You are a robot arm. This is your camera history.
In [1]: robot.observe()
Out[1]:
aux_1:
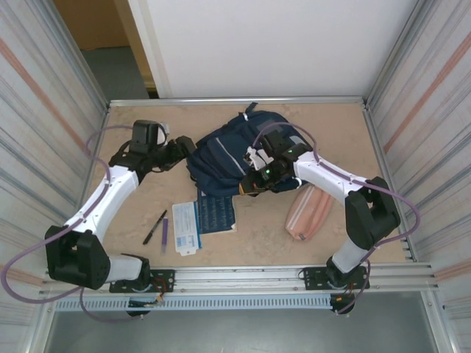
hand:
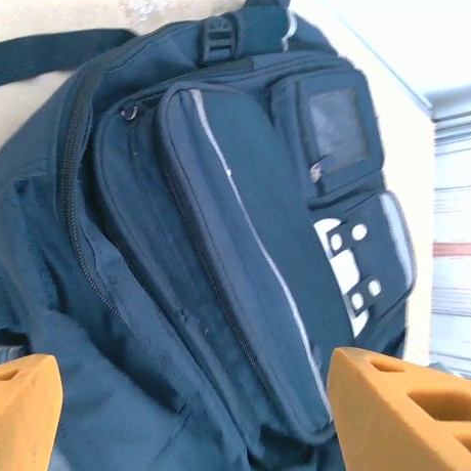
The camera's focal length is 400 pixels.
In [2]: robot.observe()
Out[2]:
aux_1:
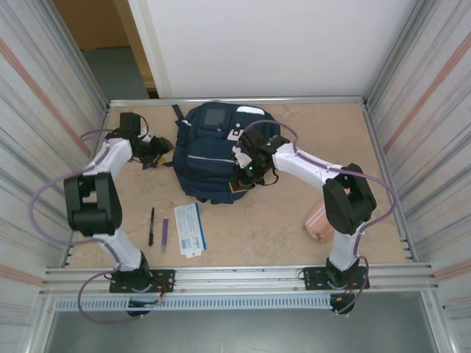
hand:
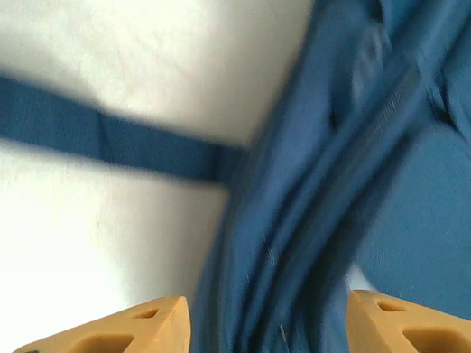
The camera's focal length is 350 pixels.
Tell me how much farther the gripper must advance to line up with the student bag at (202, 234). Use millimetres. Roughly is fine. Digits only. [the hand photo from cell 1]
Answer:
115
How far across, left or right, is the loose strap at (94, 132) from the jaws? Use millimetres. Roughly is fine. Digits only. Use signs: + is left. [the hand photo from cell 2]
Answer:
70
